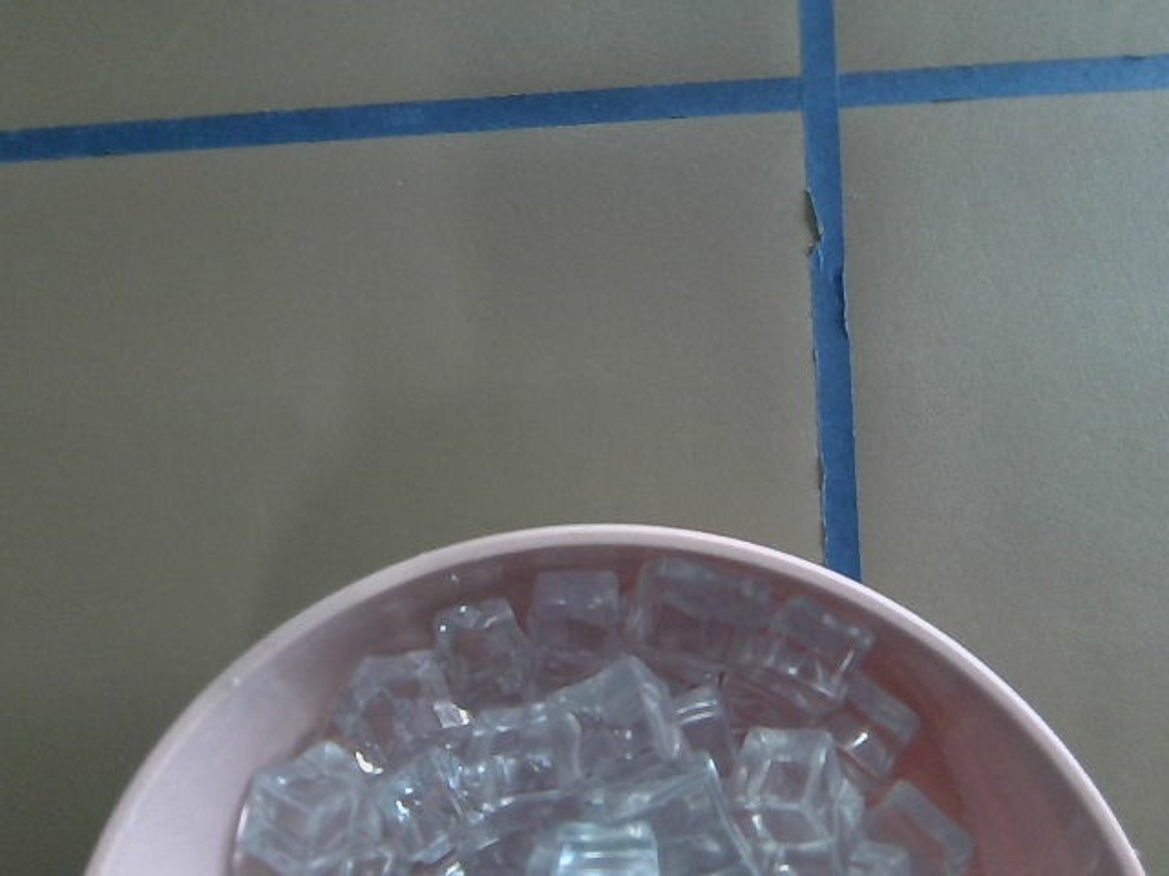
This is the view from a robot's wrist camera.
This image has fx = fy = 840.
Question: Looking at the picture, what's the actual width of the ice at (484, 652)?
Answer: 22 mm.

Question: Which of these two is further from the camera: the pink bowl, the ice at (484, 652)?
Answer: The ice.

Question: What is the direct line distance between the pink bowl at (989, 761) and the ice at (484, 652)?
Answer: 113 mm.

